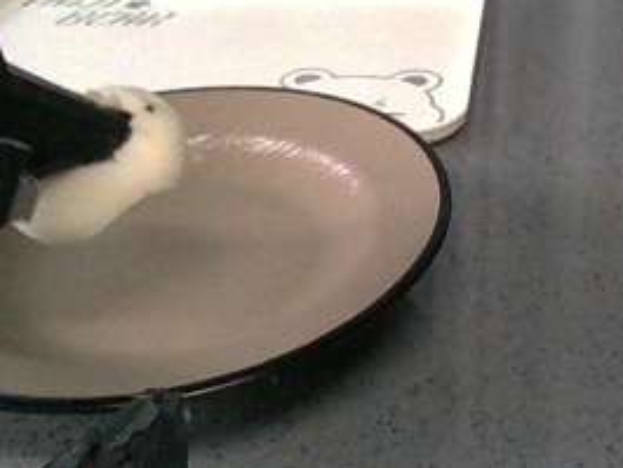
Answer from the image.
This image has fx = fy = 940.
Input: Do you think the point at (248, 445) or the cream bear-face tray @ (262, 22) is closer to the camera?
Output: The point at (248, 445).
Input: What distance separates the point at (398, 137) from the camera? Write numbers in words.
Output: Forty-two centimetres.
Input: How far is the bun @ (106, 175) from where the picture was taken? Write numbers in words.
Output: Thirty-five centimetres.
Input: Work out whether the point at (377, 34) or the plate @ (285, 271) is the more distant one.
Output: The point at (377, 34).
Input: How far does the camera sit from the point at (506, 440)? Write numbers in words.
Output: Thirty-two centimetres.
